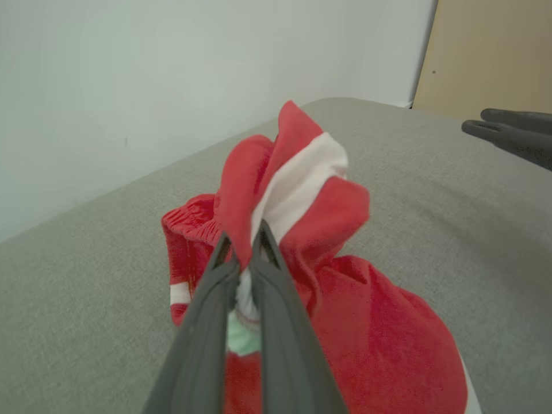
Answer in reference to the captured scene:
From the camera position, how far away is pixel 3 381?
0.151 meters

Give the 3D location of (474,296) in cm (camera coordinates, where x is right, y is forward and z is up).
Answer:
(14.8, 22.9, -6.7)

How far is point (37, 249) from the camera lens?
25.6 cm

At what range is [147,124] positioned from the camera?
45.8cm

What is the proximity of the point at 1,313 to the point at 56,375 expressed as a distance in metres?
0.088

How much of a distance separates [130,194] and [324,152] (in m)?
0.305

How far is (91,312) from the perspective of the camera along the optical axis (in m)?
0.194

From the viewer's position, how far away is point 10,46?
0.289 metres

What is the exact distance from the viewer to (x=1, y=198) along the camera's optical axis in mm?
340

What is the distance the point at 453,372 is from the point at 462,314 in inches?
2.28

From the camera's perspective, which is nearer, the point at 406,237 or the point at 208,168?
the point at 406,237

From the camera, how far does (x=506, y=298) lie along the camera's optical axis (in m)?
0.230

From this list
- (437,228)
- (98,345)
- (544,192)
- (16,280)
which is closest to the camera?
(98,345)

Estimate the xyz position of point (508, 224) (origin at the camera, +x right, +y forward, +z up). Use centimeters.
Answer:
(22.6, 29.7, -1.7)

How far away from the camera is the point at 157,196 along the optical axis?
333 millimetres

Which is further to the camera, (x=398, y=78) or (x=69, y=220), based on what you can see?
(x=398, y=78)

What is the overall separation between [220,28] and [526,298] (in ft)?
1.813

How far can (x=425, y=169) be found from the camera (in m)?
0.379

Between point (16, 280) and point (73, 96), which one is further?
point (73, 96)

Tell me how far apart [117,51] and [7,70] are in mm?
144

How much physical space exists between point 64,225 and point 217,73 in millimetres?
383

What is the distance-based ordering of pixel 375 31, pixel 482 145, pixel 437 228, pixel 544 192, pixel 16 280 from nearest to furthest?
pixel 16 280 → pixel 437 228 → pixel 544 192 → pixel 482 145 → pixel 375 31

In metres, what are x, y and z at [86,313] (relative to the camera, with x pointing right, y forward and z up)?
(-0.141, 0.193, -0.080)
